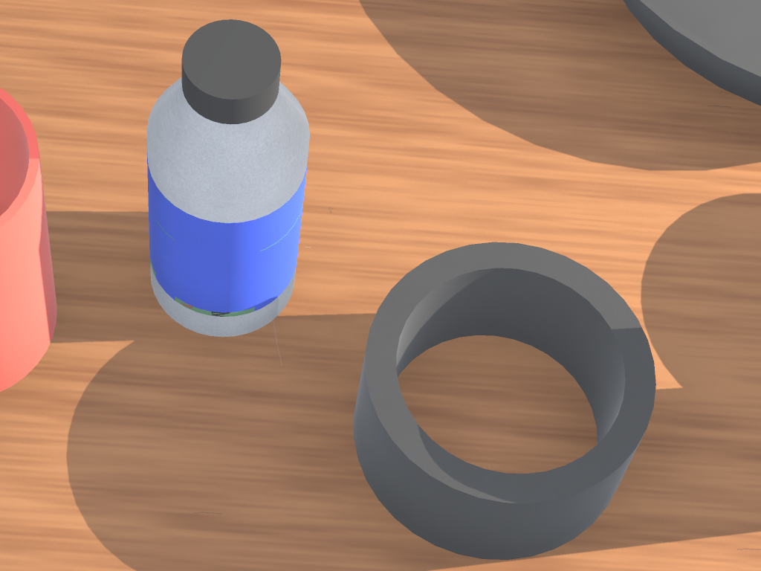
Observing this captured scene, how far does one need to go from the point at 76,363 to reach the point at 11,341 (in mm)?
36

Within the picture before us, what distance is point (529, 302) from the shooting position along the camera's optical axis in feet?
2.149

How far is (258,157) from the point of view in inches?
23.07

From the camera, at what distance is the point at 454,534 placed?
0.624 m

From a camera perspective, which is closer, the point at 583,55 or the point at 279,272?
the point at 279,272

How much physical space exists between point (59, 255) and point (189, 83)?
136 mm

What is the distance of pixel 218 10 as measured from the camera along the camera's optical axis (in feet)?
2.431

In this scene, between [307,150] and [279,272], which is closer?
[307,150]

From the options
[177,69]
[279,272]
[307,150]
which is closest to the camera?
[307,150]

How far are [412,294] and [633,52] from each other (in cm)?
17.8

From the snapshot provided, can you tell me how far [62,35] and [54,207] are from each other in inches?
3.08

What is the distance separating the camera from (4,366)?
2.091ft

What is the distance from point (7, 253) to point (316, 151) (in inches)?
6.43

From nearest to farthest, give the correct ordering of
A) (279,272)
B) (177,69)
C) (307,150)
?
1. (307,150)
2. (279,272)
3. (177,69)

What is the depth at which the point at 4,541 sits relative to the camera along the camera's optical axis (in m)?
0.624

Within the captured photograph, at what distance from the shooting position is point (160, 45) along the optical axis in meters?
0.730

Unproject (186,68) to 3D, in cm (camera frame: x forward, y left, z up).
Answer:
(56.7, 5.8, 6.5)

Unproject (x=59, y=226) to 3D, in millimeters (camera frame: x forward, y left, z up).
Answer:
(685, 117, 21)

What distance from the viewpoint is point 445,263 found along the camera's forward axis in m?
0.637

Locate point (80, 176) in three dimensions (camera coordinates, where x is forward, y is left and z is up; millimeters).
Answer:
(697, 111, 40)

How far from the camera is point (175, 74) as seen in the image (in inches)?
28.49

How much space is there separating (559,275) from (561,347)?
3.9cm
